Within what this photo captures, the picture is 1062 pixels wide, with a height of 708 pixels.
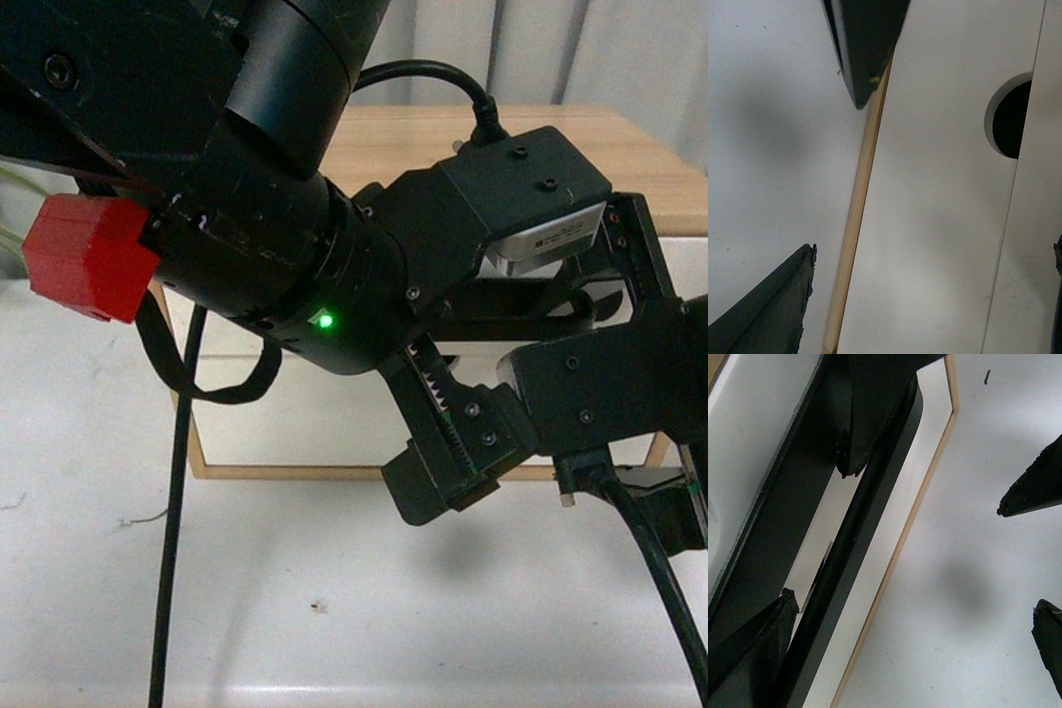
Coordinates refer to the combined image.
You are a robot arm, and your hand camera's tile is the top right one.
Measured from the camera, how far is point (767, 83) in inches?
6.90

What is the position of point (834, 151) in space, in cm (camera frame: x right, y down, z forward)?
(-3.5, -1.8, 20.5)

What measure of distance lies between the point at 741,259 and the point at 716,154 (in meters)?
0.062

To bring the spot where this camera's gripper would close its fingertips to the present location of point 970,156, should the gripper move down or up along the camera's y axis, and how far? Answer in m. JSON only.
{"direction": "up", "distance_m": 0.034}

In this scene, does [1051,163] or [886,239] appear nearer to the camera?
[1051,163]

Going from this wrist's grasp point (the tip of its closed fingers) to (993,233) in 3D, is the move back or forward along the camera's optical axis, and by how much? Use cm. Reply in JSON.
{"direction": "forward", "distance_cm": 2.7}

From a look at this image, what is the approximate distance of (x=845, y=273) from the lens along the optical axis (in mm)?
207

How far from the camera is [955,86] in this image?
158mm

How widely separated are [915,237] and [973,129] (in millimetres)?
65

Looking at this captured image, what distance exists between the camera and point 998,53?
0.140 m

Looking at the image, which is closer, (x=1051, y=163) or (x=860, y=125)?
(x=1051, y=163)

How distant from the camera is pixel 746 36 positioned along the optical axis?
167mm

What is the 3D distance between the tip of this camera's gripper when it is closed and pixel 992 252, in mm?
44

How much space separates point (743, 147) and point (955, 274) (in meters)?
0.134

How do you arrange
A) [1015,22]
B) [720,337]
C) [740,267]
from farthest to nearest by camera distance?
[740,267] → [1015,22] → [720,337]

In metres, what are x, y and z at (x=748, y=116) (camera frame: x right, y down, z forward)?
(-0.077, -0.035, 0.171)

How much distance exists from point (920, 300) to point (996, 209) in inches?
2.51

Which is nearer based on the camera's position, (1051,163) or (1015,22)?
(1051,163)

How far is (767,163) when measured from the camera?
0.587 ft

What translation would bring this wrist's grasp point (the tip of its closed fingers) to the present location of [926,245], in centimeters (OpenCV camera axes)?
(1.0, 1.3, 5.5)

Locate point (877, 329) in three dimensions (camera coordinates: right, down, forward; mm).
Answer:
(-5, 91, 173)

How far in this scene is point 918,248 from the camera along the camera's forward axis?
159 mm

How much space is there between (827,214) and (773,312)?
131mm

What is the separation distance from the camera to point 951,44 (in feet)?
0.538

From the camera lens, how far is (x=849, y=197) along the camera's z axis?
8.50 inches

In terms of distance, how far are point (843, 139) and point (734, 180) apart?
0.075 metres

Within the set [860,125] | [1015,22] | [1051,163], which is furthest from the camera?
[860,125]
